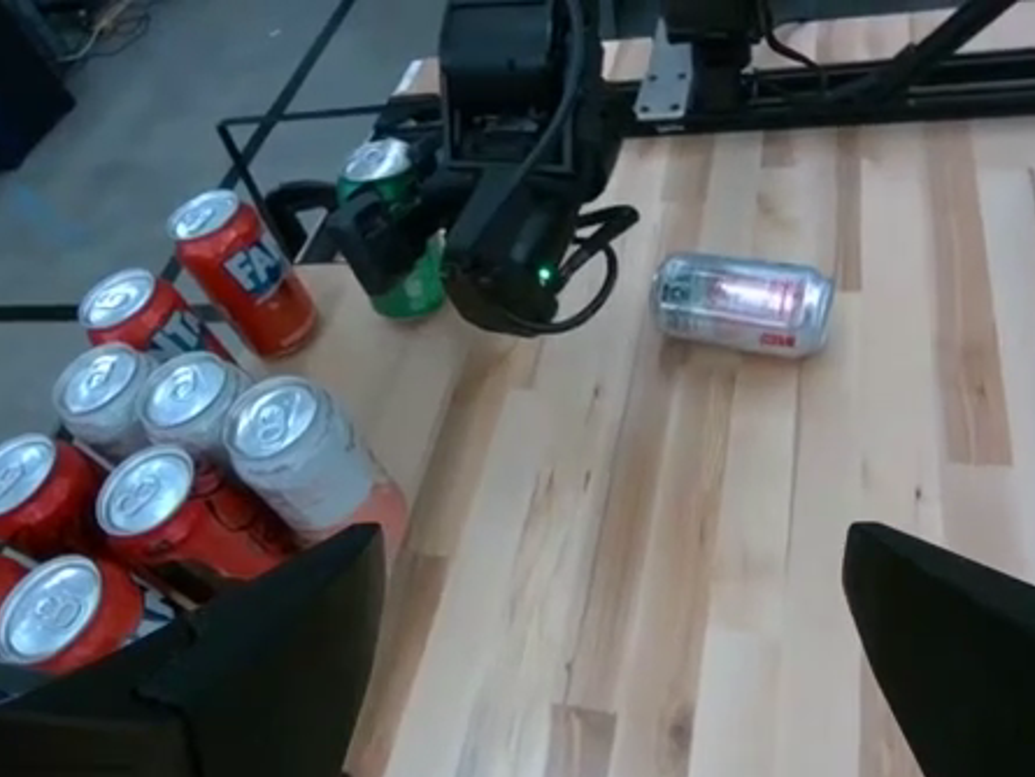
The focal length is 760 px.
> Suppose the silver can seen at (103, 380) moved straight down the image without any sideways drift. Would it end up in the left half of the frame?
yes
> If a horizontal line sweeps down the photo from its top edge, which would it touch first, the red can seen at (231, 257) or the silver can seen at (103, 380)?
the red can
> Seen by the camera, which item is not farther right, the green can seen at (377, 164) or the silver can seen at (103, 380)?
the silver can
